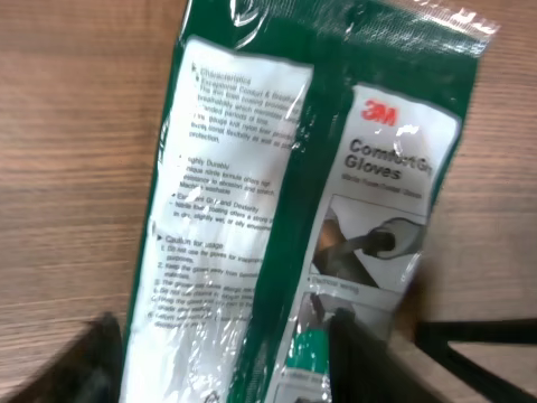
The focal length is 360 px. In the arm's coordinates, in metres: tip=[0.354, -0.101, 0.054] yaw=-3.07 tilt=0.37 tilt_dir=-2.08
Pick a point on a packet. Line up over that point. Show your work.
Packet: pixel (319, 93)
Going straight down, the gripper lands at: (202, 260)
Offset right in the picture ≈ 0.050 m
Offset up in the picture ≈ 0.071 m
Picture right, in the arm's axes = (cos(yaw), sin(yaw)) = (cos(-3.07), sin(-3.07)) = (-0.997, -0.072)
Picture up, in the arm's axes = (-sin(yaw), cos(yaw)) = (0.072, -0.997)
Move = offset right × picture right + offset up × picture up = 0.050 × (-0.997, -0.072) + 0.071 × (0.072, -0.997) = (-0.045, -0.074) m
Goal = tip + move = (0.354, -0.101) + (-0.045, -0.074) = (0.309, -0.175) m
Distance to move = √((-0.045)² + (-0.074)²) = 0.087 m
Lined up to begin with (within 0.02 m)? 0.087 ≥ 0.02, so no
